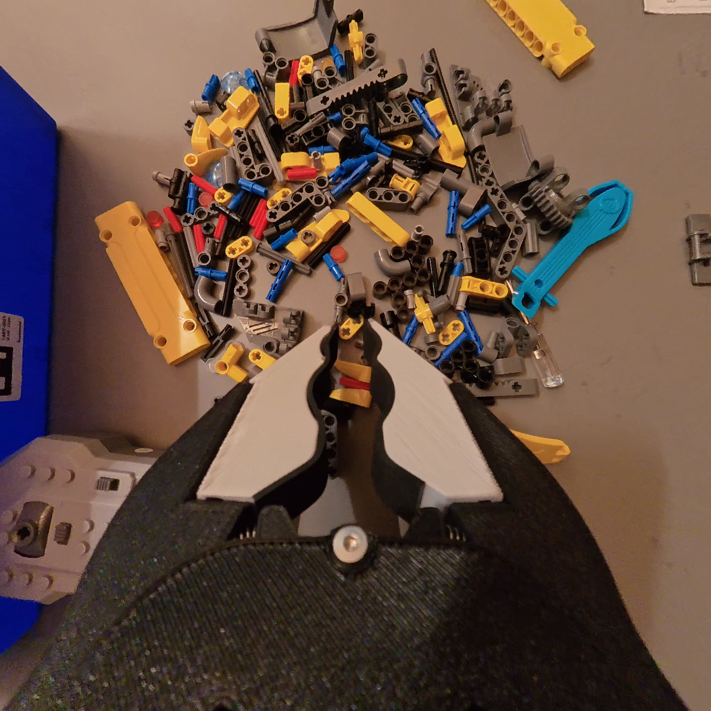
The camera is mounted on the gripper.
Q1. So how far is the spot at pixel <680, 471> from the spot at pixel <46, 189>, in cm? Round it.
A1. 36 cm

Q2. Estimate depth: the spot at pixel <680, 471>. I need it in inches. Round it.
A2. 6 in

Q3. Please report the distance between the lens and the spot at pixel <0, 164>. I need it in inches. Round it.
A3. 5 in

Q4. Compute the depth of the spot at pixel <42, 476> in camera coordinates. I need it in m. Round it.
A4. 0.12 m

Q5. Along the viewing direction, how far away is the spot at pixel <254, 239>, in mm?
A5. 164 mm

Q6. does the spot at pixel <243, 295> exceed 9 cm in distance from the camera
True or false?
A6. true

